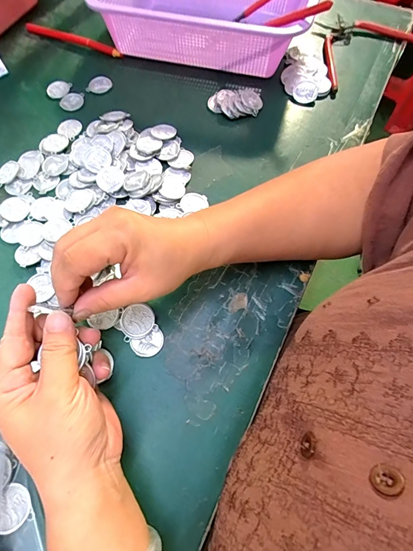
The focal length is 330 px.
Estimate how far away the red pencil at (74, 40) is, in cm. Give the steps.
Opposite edges: (25, 26), (122, 54)
Physical span across the view ≈ 14.3 cm
Span in pixels = sqrt((122 - 25)^2 + (54 - 26)^2) = 101 px
Depth = focal length * physical span / span in pixels = 330 * 14.3 / 101 = 46.7 cm
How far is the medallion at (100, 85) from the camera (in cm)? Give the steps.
Opposite edges: (87, 85), (112, 85)
Physical span across the view ≈ 3.3 cm
Span in pixels = 112 - 87 = 25 px
Depth = focal length * physical span / span in pixels = 330 * 3.3 / 25 = 43.6 cm
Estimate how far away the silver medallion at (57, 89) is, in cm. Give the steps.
Opposite edges: (46, 90), (70, 90)
Physical span across the view ≈ 3.1 cm
Span in pixels = 70 - 46 = 24 px
Depth = focal length * physical span / span in pixels = 330 * 3.1 / 24 = 42.6 cm
